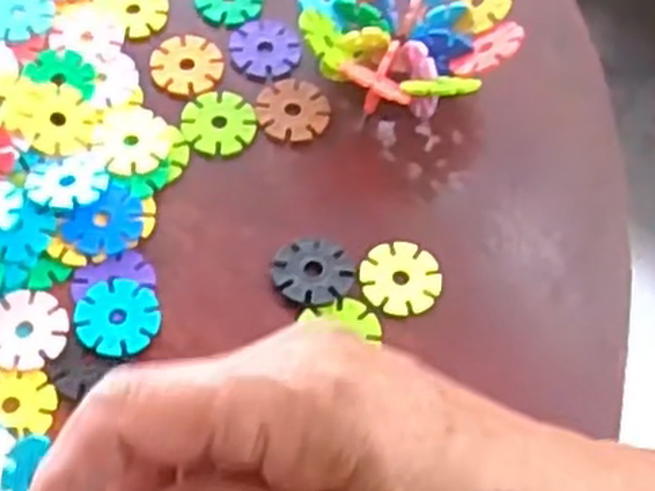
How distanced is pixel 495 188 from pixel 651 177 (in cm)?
72.1

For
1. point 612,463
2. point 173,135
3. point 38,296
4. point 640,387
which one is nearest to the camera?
point 612,463

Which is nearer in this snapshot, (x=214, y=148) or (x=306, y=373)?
(x=306, y=373)

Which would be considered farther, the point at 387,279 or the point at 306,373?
the point at 387,279

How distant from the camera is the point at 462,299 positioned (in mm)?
374

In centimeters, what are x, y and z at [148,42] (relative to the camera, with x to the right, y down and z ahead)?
(-7.9, -9.0, 42.0)

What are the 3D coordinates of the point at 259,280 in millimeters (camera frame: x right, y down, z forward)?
(-27, 14, 374)

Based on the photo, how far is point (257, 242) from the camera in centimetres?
38.1

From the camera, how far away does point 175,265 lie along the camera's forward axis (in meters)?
0.371

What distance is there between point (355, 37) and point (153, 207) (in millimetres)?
109

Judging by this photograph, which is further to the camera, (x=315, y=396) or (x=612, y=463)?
(x=612, y=463)

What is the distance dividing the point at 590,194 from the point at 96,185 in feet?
0.667

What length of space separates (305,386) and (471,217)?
0.716 feet

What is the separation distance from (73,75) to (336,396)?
25.8 cm

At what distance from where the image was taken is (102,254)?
36.6 cm

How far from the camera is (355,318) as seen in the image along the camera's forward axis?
0.366 m

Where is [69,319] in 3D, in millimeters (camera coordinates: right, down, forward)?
(-97, 28, 353)

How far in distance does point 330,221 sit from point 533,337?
0.091 metres

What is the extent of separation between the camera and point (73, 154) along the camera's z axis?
382 millimetres

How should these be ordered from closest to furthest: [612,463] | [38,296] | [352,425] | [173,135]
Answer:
1. [352,425]
2. [612,463]
3. [38,296]
4. [173,135]

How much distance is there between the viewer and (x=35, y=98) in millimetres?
391

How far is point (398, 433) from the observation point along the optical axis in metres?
0.190

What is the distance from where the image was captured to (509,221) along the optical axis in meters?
0.396
